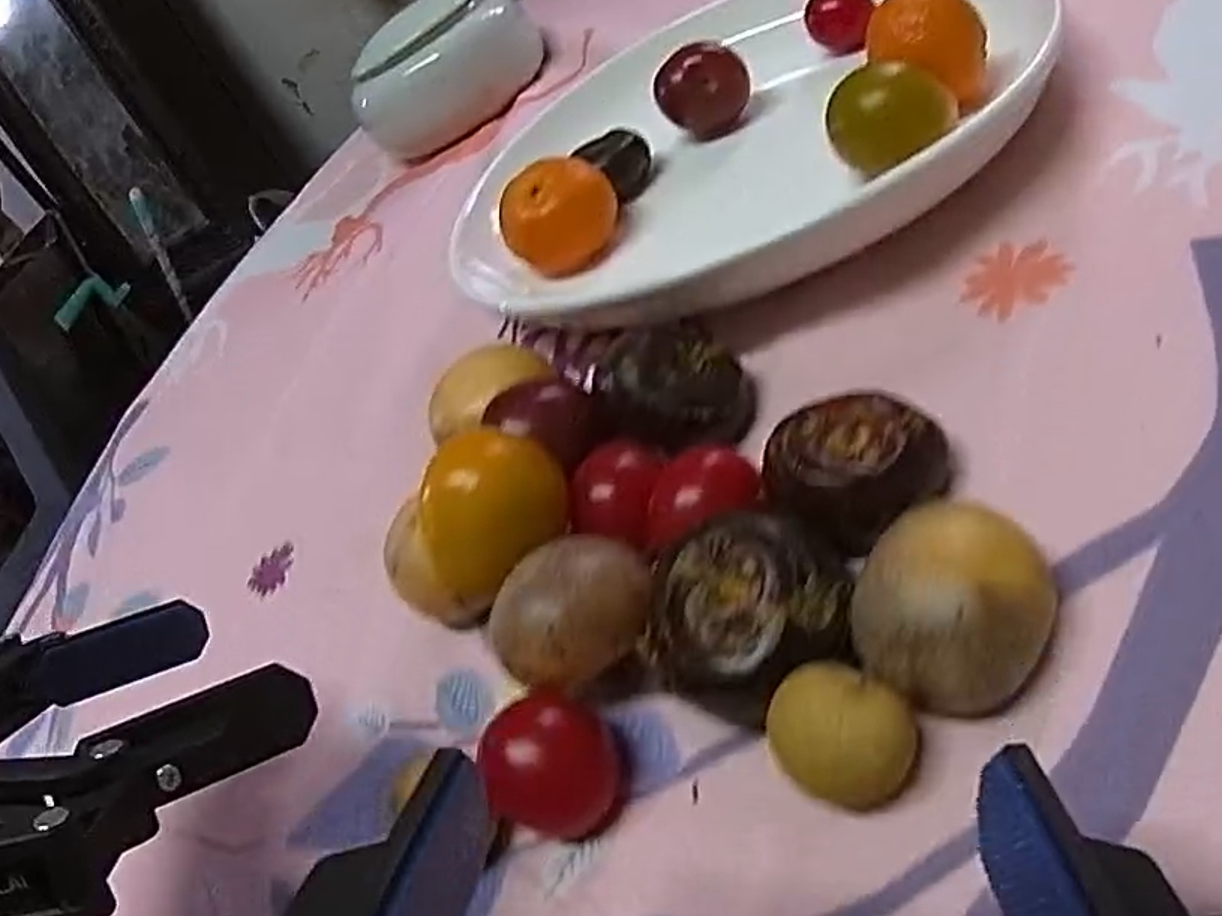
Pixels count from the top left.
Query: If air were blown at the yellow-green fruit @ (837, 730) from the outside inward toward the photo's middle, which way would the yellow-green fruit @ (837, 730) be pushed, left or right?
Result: left
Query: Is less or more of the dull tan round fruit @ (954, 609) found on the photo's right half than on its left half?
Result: more
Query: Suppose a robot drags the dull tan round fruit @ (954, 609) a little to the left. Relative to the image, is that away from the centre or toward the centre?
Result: toward the centre
